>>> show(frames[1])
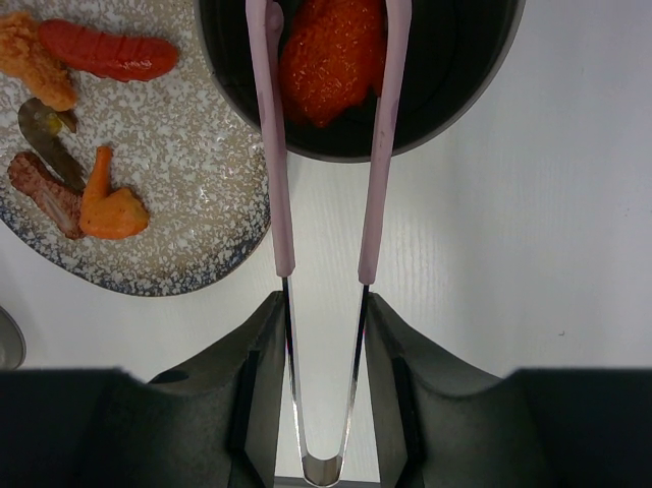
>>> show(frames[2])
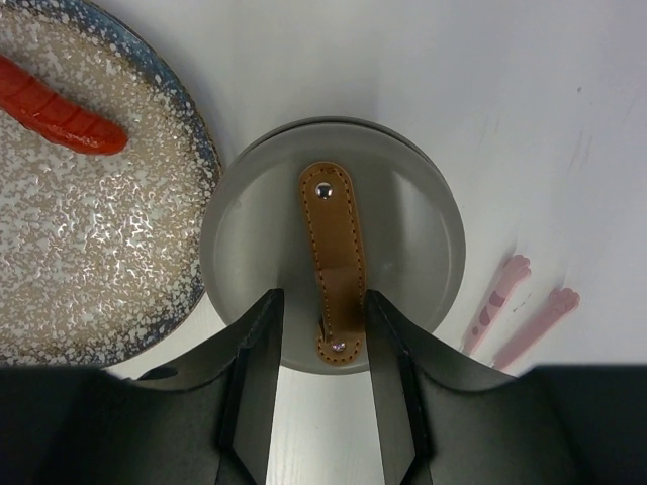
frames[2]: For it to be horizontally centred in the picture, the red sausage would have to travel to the right.
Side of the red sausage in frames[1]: left.
